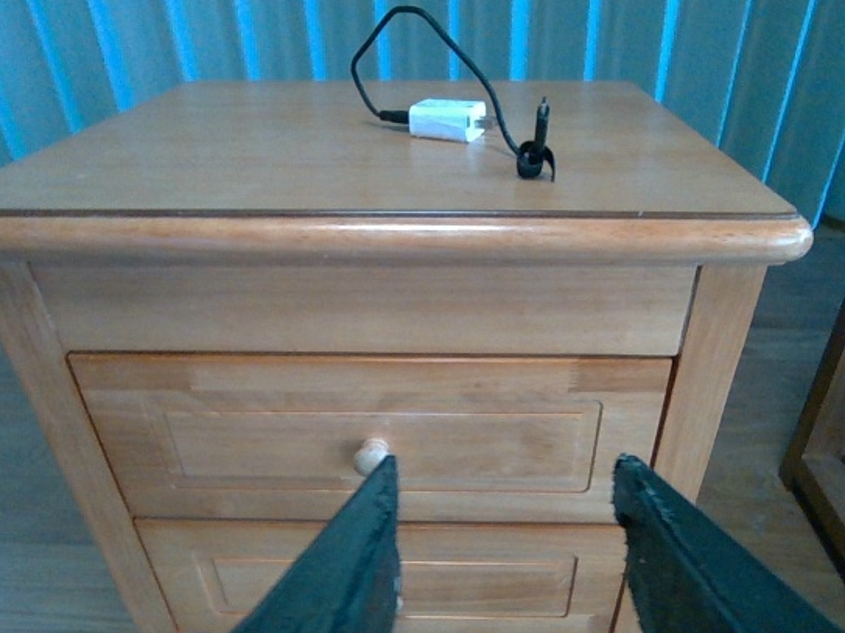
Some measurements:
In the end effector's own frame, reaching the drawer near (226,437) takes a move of 15.5cm to the left, 19.5cm down and 24.2cm forward.
